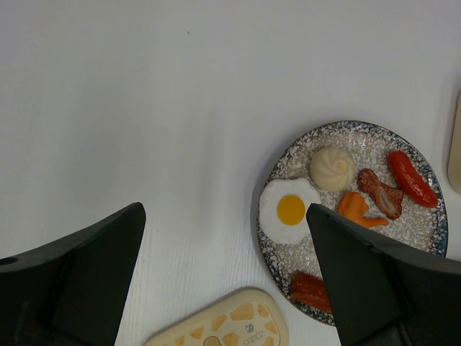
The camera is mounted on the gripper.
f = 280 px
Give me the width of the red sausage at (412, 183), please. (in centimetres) Approximately 2.9 centimetres.
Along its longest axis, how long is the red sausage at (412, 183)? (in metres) Approximately 0.090 metres.
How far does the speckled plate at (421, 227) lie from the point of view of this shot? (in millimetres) Approximately 396 millimetres.
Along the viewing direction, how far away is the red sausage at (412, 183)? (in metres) Approximately 0.378 metres.
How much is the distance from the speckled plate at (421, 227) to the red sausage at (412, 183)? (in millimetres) Approximately 70 millimetres.
